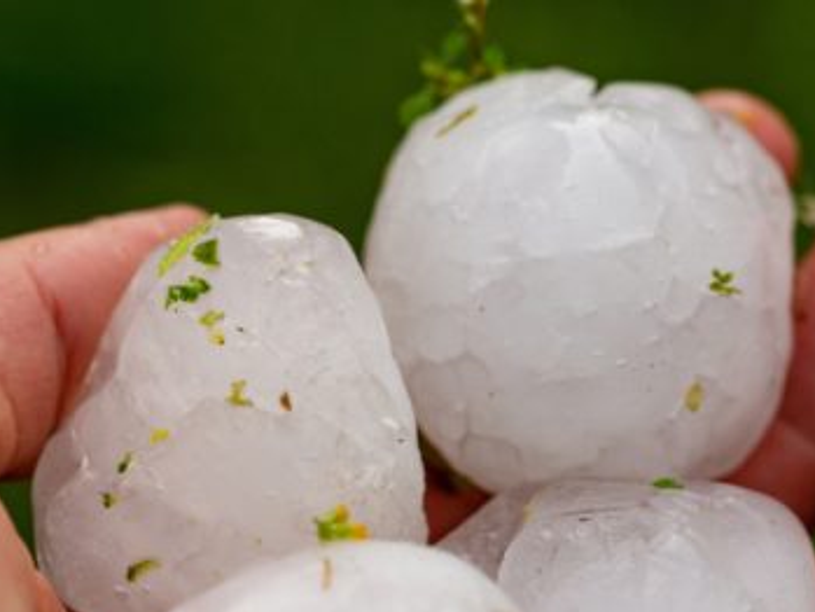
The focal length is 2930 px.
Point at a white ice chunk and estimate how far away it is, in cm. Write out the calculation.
Location: (225, 426)
Opposite edges: (71, 603), (360, 272)
Span in pixels = √((360 - 71)² + (603 - 272)²) = 439 px
Actual span ≈ 4.8 cm
Depth = focal length × actual span / span in pixels = 2930 × 4.8 / 439 = 32.0 cm
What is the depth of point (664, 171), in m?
0.342
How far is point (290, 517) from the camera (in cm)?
31.7
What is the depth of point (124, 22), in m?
0.472
